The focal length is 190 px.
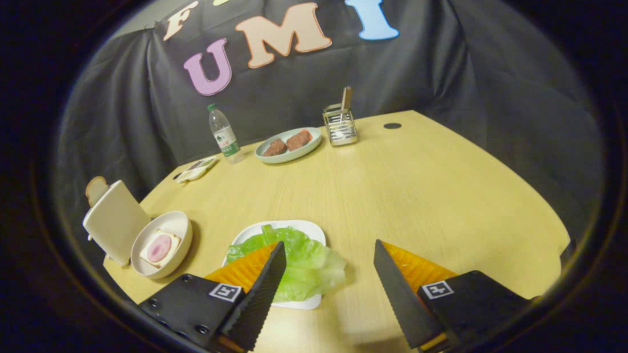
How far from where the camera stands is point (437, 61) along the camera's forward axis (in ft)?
1.701

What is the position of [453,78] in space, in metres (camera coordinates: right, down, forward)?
(0.602, -0.501, 0.540)

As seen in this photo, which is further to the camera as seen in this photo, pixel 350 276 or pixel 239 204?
pixel 239 204

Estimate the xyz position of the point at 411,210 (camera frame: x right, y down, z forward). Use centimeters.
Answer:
(13.6, 5.6, 23.2)

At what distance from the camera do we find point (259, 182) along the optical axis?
1.446 ft

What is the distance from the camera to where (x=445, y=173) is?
272mm

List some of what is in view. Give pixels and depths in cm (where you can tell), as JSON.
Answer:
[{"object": "cream toaster", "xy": [114, 223]}, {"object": "round white bowl", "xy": [184, 230]}, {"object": "water bottle", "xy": [225, 136]}, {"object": "white tray", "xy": [306, 228]}, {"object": "wooden table", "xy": [419, 188], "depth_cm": 26.5}, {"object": "leafy greens", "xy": [300, 259]}]

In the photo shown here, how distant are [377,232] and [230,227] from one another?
0.253 meters

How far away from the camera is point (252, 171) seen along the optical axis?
20.47 inches

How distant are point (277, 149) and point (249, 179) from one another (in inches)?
5.79

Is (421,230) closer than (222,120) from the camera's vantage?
Yes

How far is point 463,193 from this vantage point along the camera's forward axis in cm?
21.8

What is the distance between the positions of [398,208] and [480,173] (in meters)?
0.185

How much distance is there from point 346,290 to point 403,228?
115 mm

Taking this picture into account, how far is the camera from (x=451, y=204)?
21.1cm

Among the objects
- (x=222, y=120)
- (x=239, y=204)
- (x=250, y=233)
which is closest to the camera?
(x=250, y=233)

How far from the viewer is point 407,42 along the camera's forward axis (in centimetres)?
50.9

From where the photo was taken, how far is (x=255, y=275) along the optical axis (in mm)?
96
